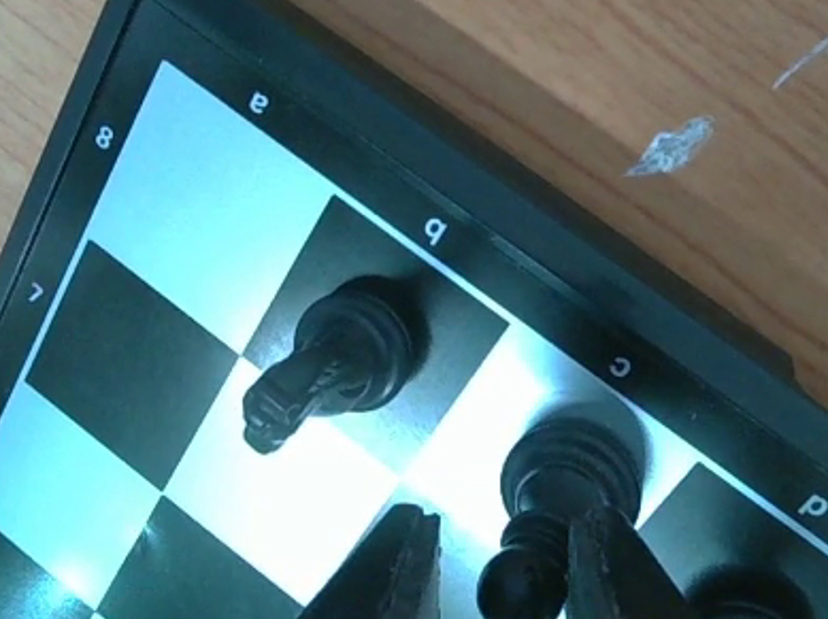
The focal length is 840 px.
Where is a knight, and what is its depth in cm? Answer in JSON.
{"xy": [320, 364], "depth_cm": 10.0}
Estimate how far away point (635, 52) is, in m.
0.120
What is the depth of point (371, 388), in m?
0.114
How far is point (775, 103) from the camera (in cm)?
11.6
